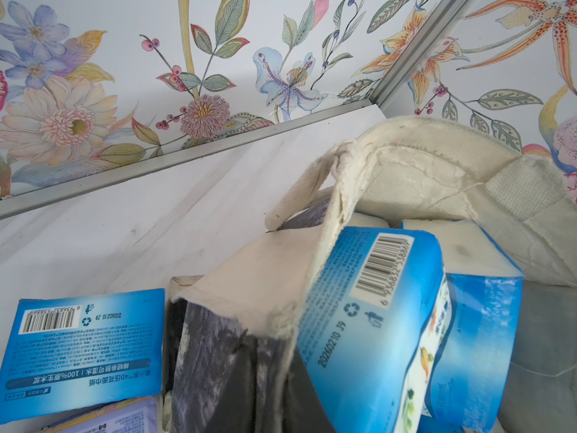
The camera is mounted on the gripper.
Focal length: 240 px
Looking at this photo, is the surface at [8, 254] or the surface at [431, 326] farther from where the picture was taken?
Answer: The surface at [8, 254]
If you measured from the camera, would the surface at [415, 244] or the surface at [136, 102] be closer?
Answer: The surface at [415, 244]
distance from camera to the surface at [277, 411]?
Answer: About 66 millimetres
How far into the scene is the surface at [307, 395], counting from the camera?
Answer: About 67 millimetres
